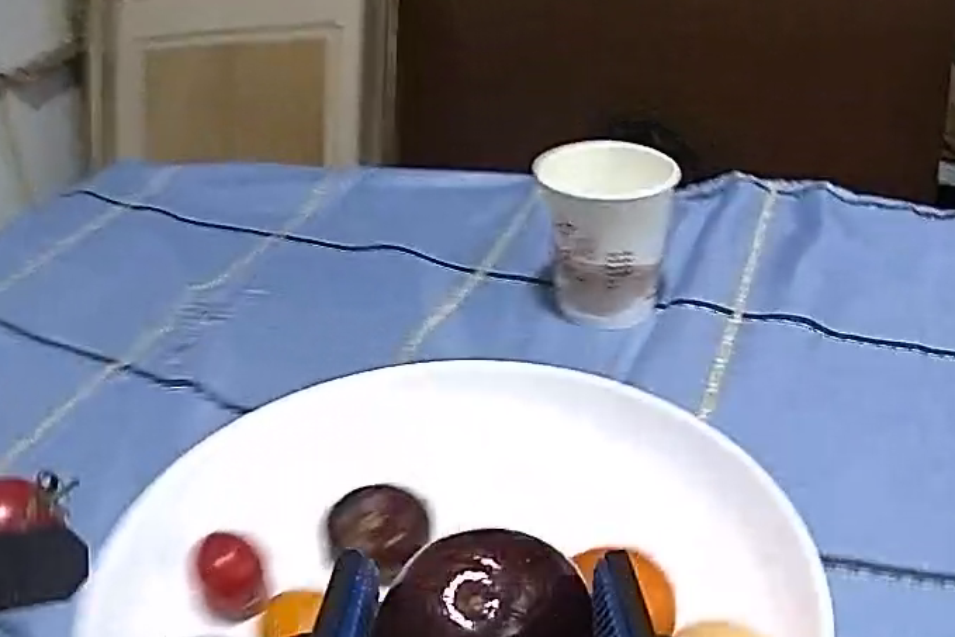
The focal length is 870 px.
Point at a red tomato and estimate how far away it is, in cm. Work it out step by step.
Position in the image: (227, 564)
Edge pixels: (214, 531), (246, 616)
Span in the image = √((246 − 214)² + (616 − 531)²) = 91 px
Physical span ≈ 3.3 cm
Depth = focal length × physical span / span in the image = 870 × 3.3 / 91 = 31.5 cm
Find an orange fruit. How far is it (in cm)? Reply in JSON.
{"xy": [289, 608], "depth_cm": 26.5}
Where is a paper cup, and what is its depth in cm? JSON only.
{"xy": [609, 203], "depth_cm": 41.1}
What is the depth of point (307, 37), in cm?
129.6
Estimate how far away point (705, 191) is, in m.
0.58
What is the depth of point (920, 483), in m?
0.35
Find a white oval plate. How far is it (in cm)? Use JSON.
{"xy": [563, 456], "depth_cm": 35.8}
